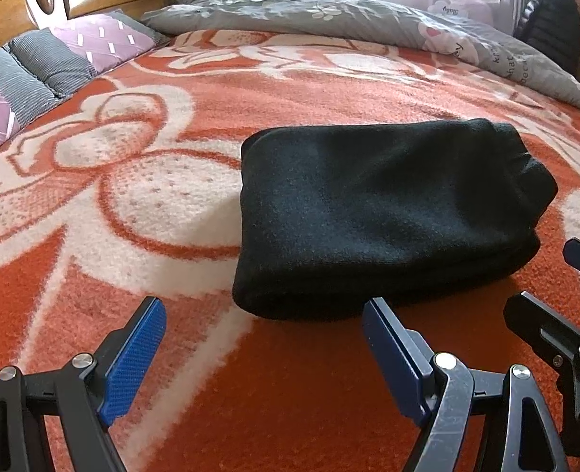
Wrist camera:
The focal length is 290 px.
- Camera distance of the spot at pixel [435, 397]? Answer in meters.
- 0.063 meters, roughly.
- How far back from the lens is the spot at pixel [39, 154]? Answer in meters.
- 0.339 meters, roughly.
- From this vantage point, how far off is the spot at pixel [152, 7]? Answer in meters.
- Estimated at 1.027 meters.
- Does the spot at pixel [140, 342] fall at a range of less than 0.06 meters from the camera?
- No.
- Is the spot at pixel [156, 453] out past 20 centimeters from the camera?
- No.
